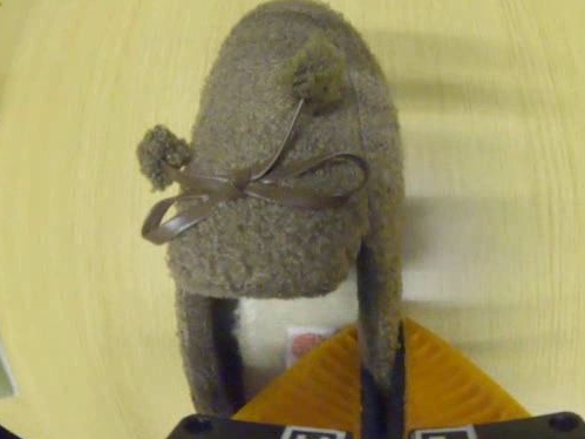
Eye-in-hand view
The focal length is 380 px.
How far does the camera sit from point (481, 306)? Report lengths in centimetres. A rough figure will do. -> around 17 cm
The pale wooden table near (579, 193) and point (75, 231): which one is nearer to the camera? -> the pale wooden table near (579, 193)
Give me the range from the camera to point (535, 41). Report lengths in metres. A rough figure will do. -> around 0.18 m
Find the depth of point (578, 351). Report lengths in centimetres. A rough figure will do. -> around 16 cm
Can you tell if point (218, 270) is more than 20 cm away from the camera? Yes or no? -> no
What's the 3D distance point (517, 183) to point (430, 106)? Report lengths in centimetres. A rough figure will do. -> around 7 cm
